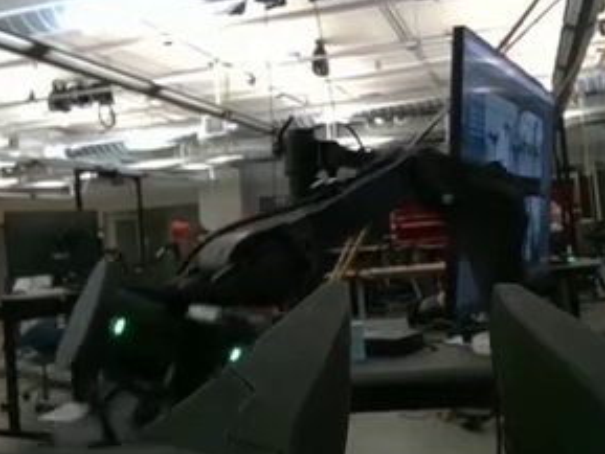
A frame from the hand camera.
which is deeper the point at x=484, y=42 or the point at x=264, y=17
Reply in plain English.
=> Of the point at x=484, y=42 and the point at x=264, y=17, the more distant from the viewpoint is the point at x=264, y=17.
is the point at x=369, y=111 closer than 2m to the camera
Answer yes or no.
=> no
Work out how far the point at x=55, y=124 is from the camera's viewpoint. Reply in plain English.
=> Relative to the camera, the point at x=55, y=124 sits at a depth of 5.61m.
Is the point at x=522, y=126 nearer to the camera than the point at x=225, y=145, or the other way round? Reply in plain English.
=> Of the point at x=225, y=145 and the point at x=522, y=126, nearest the camera position is the point at x=522, y=126.
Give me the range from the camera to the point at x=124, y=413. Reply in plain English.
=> The depth at the point at x=124, y=413 is 0.46m.
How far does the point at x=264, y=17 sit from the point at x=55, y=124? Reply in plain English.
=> The distance from the point at x=55, y=124 to the point at x=264, y=17 is 2.05m.
